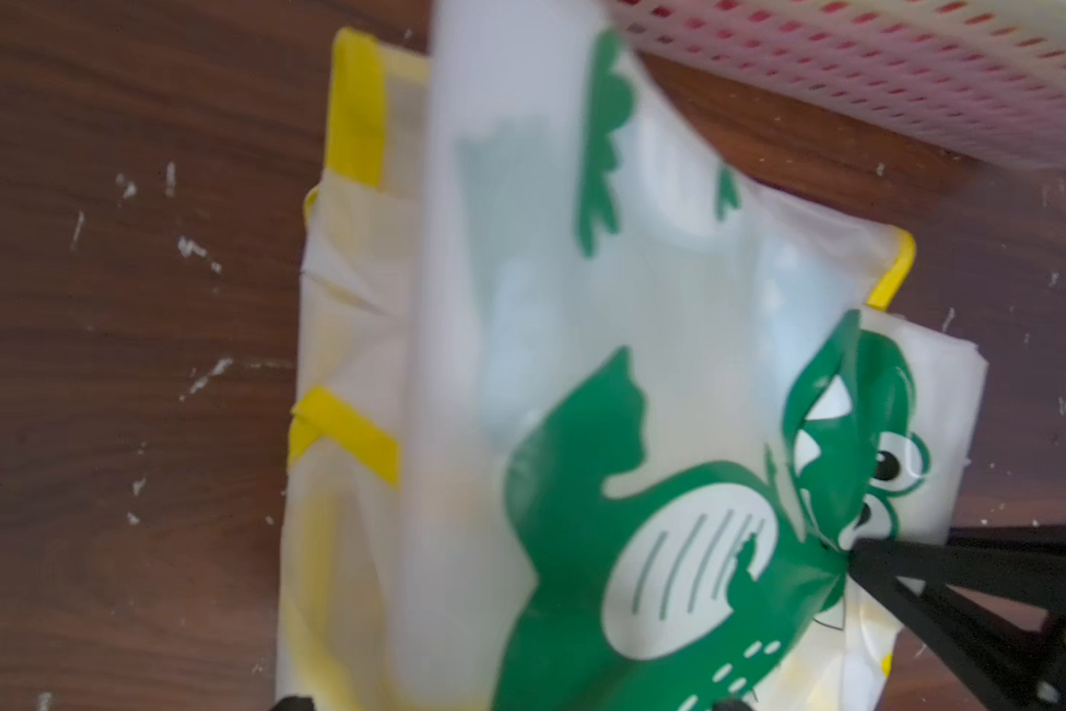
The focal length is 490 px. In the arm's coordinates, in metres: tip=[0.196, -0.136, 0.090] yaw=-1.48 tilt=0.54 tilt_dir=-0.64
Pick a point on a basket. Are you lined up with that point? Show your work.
Basket: pixel (880, 50)
Where the gripper would land: (430, 566)
Gap right in the picture ≈ 0.130 m
Gap up in the picture ≈ 0.154 m
Picture right, in the arm's axes = (cos(yaw), sin(yaw)) = (cos(-1.48), sin(-1.48)) = (0.091, -0.996)
Picture up, in the arm's axes = (-sin(yaw), cos(yaw)) = (0.996, 0.091)
Move = gap right × picture right + gap up × picture up = 0.130 × (0.091, -0.996) + 0.154 × (0.996, 0.091) = (0.165, -0.115) m
Goal = tip + move = (0.196, -0.136) + (0.165, -0.115) = (0.361, -0.251) m
Distance to move = √(0.165² + (-0.115)²) = 0.201 m
Lined up (within 0.02 m)? 0.201 ≥ 0.02, so no
